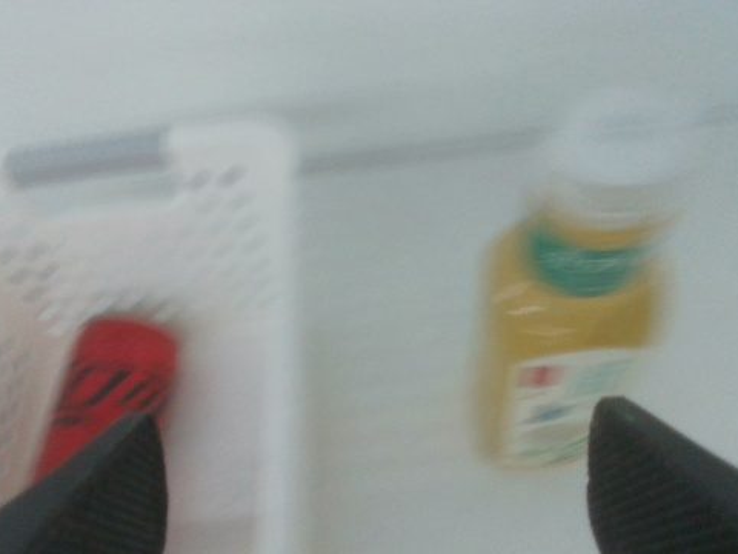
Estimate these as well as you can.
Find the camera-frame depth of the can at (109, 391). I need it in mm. ~355 mm
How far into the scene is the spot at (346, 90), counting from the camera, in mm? ~436 mm
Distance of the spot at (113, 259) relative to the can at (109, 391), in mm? ~68 mm
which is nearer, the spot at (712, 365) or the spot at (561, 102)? the spot at (712, 365)
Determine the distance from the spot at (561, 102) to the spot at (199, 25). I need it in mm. ~233 mm
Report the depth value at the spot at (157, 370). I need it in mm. ~370 mm
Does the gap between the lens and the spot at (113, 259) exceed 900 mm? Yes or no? no
